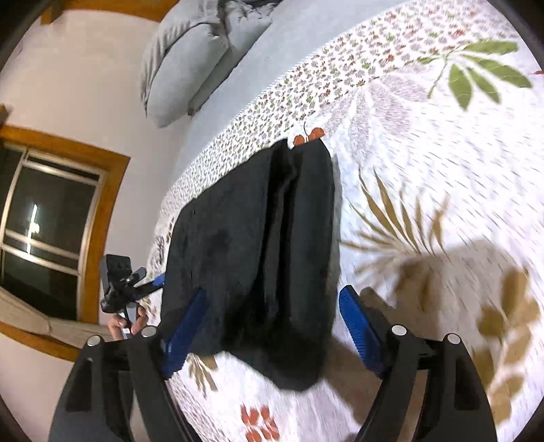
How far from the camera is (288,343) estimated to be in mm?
139

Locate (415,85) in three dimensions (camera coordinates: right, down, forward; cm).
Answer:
(12.7, -12.3, 12.4)

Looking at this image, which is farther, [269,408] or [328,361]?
[269,408]

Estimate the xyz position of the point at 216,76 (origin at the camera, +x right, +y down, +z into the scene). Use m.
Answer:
(-0.251, -0.660, 0.766)

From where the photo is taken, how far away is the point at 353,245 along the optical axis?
15.3 centimetres

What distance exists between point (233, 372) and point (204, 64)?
0.996 m

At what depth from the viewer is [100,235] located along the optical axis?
3.842 ft

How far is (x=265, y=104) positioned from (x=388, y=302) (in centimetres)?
38.6

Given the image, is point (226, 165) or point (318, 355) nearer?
point (318, 355)

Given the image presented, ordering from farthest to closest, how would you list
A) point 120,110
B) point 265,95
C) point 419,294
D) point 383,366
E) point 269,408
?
point 120,110 > point 265,95 > point 269,408 > point 419,294 > point 383,366

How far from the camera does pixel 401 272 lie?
113 mm

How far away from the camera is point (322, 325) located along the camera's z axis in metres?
0.141

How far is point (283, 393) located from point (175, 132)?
2001 mm

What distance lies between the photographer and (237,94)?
0.534m

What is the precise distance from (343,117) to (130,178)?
168.8 cm

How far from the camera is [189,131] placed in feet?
3.267

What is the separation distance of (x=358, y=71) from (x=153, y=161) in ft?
5.706

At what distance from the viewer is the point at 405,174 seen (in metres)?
0.127

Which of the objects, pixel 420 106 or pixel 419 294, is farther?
pixel 420 106

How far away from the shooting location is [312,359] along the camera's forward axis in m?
0.131

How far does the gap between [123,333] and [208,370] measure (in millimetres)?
209

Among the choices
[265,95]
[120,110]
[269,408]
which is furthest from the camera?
[120,110]

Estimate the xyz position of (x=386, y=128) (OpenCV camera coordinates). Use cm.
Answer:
(9.8, -8.1, 14.8)
